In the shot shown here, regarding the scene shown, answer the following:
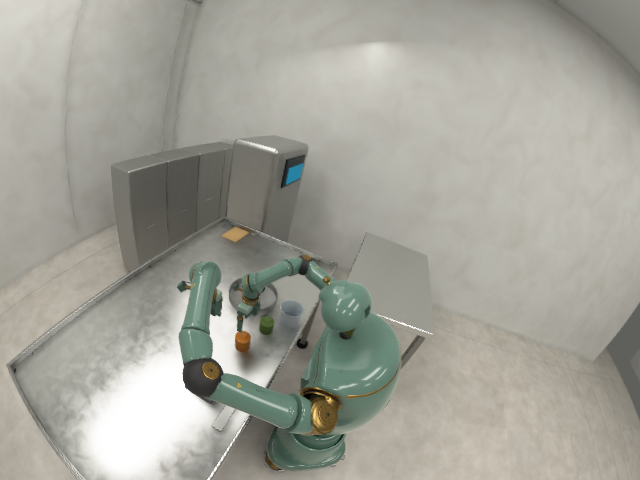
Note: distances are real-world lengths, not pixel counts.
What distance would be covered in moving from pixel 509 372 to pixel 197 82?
17.974ft

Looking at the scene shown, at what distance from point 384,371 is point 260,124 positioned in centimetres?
292.9

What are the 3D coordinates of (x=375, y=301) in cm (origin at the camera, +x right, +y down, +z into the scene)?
(35.1, 38.9, 156.1)

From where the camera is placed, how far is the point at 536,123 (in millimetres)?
1793

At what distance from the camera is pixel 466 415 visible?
166.4 centimetres

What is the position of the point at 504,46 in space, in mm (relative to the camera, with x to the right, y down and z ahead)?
(1882, -1974, 1583)

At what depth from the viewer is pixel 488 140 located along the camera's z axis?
2.082 meters

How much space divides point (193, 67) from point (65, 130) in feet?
6.401

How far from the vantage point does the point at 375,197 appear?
8.985 feet

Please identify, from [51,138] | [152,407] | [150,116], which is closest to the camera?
[152,407]

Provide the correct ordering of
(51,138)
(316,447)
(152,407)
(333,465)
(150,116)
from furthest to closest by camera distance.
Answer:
1. (150,116)
2. (51,138)
3. (333,465)
4. (316,447)
5. (152,407)

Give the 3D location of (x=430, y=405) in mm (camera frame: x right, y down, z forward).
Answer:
(958, 1434, 1751)

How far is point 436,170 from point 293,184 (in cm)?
147.6

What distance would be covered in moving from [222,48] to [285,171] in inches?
86.70

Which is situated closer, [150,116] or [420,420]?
[420,420]

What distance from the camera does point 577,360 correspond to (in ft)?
7.830

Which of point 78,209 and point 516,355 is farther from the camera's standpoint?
point 516,355

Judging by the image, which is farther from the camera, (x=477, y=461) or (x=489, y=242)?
(x=489, y=242)

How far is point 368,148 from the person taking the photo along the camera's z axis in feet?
8.354

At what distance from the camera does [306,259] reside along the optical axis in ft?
3.658

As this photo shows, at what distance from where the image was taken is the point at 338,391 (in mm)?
579

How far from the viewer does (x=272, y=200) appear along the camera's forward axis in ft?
6.824

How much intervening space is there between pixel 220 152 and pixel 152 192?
101.6cm
